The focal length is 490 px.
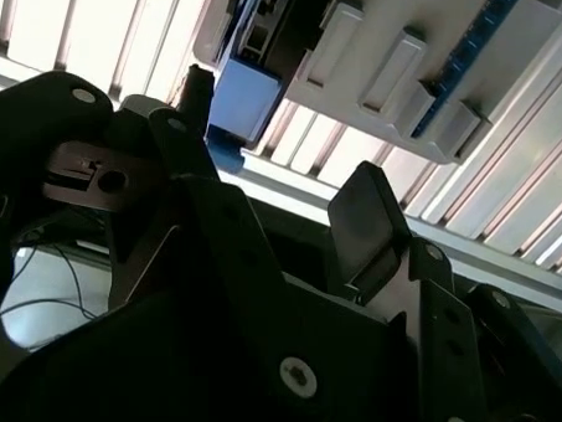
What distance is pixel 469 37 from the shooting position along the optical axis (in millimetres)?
305

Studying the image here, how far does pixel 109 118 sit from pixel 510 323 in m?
0.098

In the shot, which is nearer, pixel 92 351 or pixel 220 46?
pixel 92 351

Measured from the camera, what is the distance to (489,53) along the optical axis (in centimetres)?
32.2

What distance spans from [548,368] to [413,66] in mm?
247

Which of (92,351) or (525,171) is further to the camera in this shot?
(525,171)

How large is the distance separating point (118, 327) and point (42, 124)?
1.69 inches

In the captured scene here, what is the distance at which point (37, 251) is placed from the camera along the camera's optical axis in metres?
1.274

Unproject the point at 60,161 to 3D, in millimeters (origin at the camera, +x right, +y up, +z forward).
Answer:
(-45, 10, 96)

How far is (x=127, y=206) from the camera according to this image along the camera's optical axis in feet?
0.353

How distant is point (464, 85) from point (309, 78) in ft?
0.349

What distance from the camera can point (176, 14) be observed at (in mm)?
304

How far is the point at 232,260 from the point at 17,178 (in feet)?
0.136

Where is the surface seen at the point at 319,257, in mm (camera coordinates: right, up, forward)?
(112, -137, 1490)

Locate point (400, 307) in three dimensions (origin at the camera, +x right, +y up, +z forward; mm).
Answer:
(24, -20, 104)

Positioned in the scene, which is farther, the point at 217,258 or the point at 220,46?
the point at 220,46

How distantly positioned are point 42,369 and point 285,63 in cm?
13.6

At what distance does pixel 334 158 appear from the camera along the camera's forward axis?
14.65 inches

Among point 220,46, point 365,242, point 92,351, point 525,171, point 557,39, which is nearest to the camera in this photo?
point 92,351

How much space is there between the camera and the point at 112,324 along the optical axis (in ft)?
0.224

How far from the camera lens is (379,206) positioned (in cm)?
13.9

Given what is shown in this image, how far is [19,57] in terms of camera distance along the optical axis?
1.037 ft

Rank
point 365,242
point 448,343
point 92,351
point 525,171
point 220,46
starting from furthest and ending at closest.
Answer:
point 525,171 → point 220,46 → point 365,242 → point 448,343 → point 92,351
